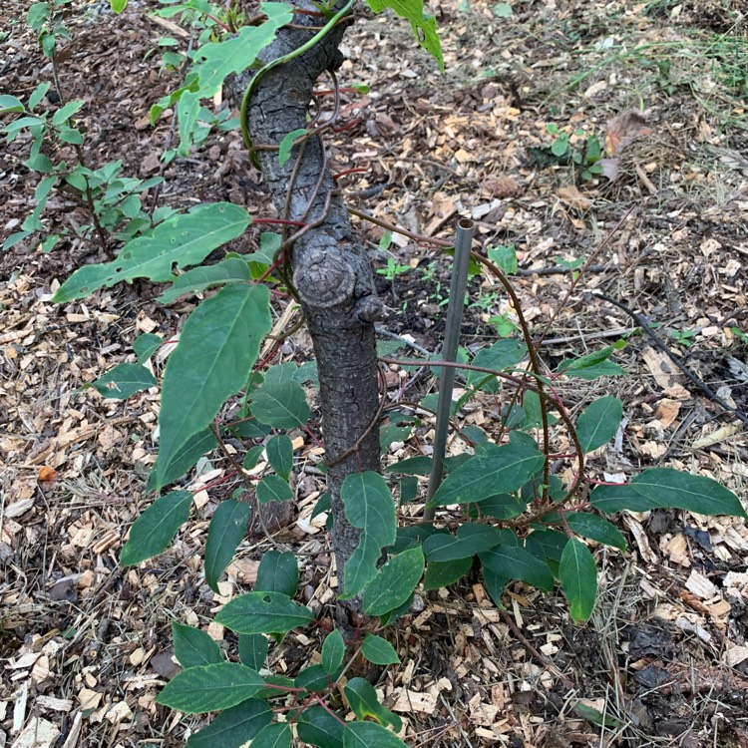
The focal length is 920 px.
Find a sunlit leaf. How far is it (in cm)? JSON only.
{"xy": [210, 688], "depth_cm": 94.6}
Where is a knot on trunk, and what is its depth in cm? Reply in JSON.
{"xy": [324, 277], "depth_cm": 88.0}
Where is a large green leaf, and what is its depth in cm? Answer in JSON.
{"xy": [209, 363], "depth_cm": 72.2}
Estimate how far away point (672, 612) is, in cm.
129.8
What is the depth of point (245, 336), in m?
0.743
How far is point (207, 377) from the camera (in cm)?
71.6
